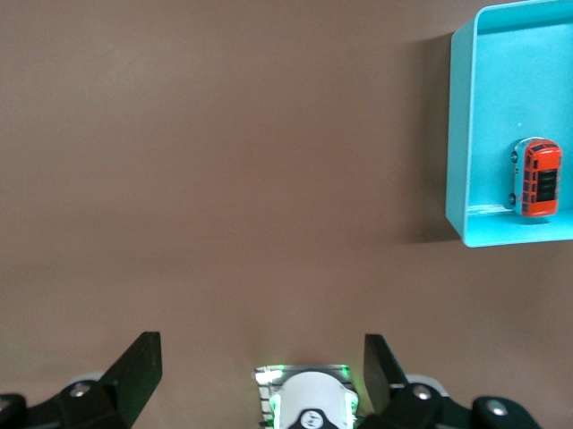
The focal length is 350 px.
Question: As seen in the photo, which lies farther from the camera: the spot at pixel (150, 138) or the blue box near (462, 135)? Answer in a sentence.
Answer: The more distant is the spot at pixel (150, 138).

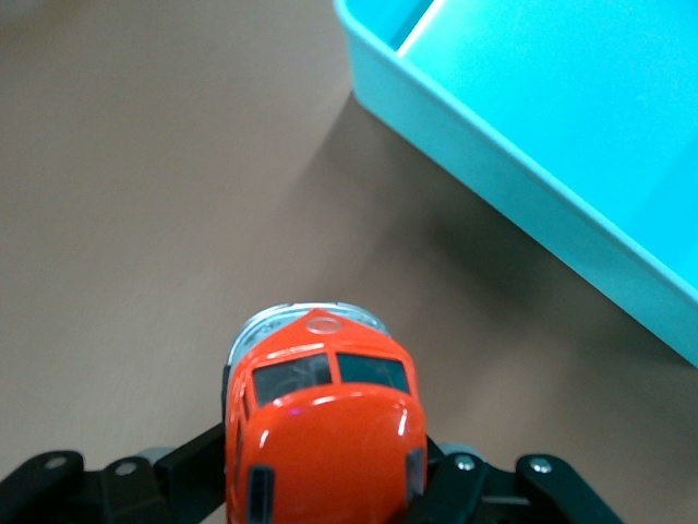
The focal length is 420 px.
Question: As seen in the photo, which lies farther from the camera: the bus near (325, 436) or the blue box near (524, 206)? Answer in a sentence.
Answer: The more distant is the blue box.

